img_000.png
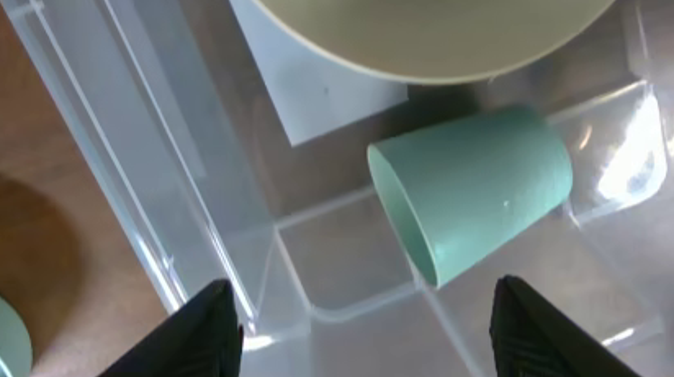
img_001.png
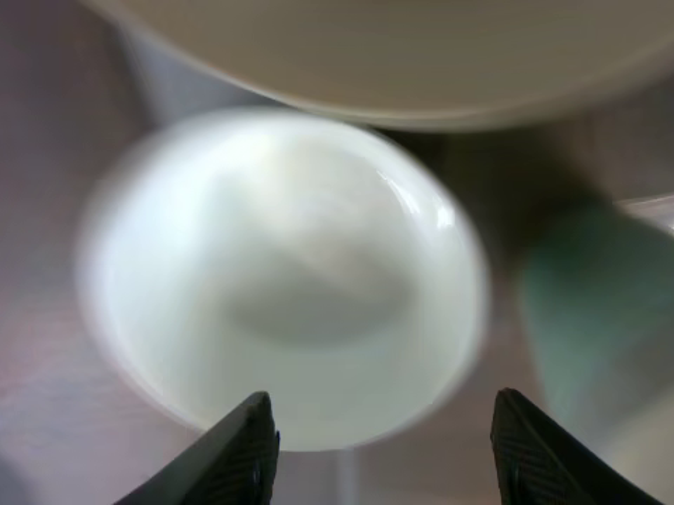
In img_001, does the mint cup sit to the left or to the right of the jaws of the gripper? right
